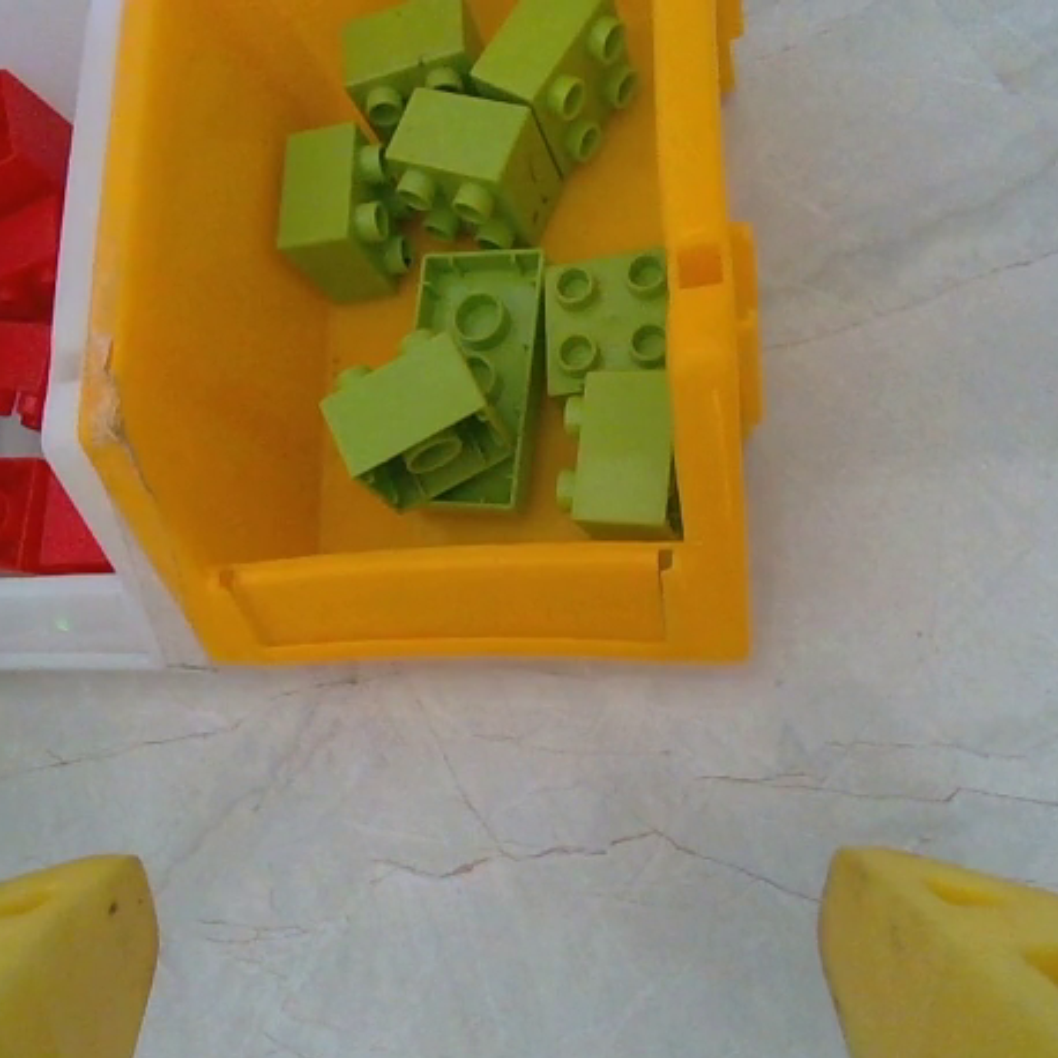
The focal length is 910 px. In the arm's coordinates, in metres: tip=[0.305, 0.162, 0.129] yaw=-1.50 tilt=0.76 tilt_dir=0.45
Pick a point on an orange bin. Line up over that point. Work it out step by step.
Orange bin: at (435, 597)
Where the gripper would land: (659, 830)
Error right in the picture: about -0.036 m
Error up in the picture: about 0.048 m
Picture right, in the arm's axes = (cos(yaw), sin(yaw)) = (cos(-1.50), sin(-1.50)) = (0.071, -0.997)
Picture up, in the arm's axes = (-sin(yaw), cos(yaw)) = (0.997, 0.071)
Move = error right * picture right + error up * picture up = -0.036 * (0.071, -0.997) + 0.048 * (0.997, 0.071) = (0.045, 0.039) m
Target = tip + move = (0.305, 0.162) + (0.045, 0.039) = (0.350, 0.201) m
Distance to move = sqrt(0.045^2 + 0.039^2) = 0.060 m
Lined up to begin with (within 0.02 m)? 0.060 >= 0.02, so no
